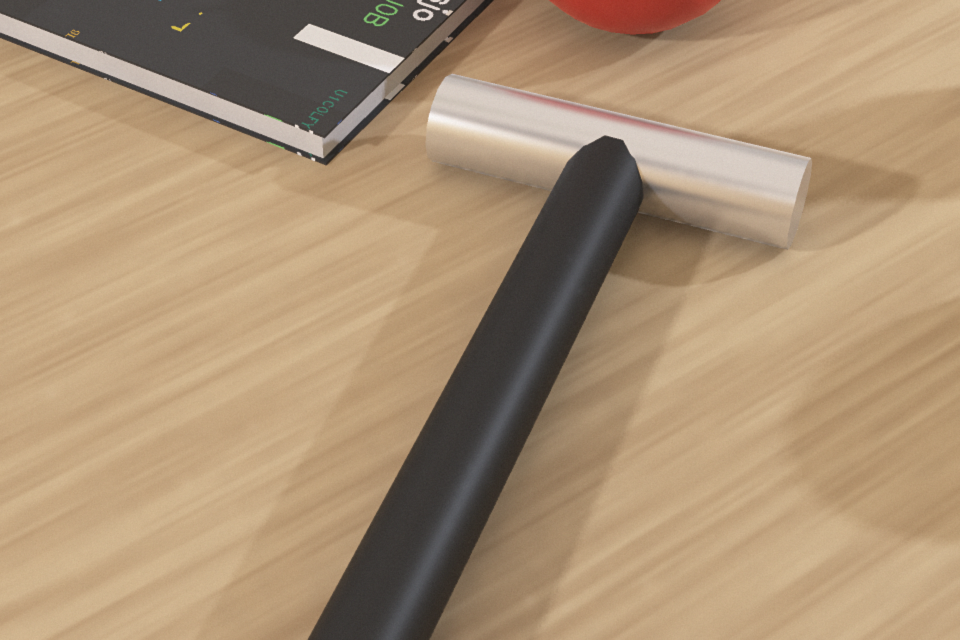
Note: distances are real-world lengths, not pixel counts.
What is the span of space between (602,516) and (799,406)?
6.6 cm

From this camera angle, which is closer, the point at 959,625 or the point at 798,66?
the point at 959,625

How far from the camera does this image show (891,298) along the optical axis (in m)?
0.53

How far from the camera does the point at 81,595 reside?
1.478 feet

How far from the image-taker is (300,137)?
1.863ft

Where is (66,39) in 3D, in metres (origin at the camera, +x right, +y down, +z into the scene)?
(-0.132, -0.090, 0.598)

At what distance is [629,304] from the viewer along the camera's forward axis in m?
0.53

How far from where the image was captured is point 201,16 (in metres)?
0.60

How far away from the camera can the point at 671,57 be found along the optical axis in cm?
60.8

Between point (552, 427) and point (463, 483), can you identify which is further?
point (552, 427)

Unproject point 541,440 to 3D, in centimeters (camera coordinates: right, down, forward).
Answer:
(1.6, 3.1, 48.8)

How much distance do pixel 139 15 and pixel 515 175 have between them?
142 millimetres

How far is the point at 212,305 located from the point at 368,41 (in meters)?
0.12

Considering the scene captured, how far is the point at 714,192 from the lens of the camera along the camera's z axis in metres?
0.53

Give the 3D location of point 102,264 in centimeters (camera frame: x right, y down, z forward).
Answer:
(-10.8, -1.6, 53.5)

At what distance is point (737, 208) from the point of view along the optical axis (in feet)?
1.73

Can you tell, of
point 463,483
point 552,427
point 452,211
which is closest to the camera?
point 463,483

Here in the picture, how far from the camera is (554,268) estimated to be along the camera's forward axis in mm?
498

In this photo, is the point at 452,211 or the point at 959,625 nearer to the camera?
the point at 959,625

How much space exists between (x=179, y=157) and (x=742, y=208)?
17.2 cm

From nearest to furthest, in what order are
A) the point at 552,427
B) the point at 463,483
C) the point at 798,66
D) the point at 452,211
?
the point at 463,483 → the point at 552,427 → the point at 452,211 → the point at 798,66

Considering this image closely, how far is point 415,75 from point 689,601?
0.22 metres

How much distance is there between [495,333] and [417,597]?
8.4cm
